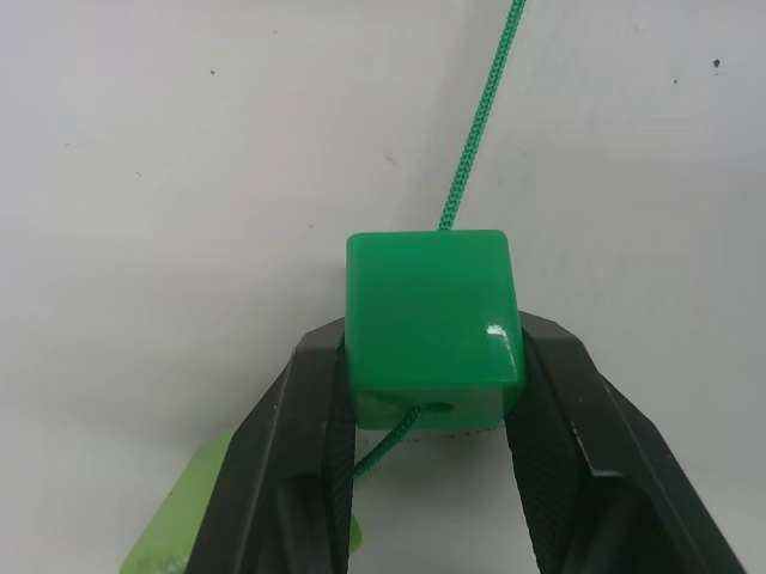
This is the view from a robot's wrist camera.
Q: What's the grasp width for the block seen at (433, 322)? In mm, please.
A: 28
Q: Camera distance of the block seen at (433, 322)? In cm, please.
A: 7.5
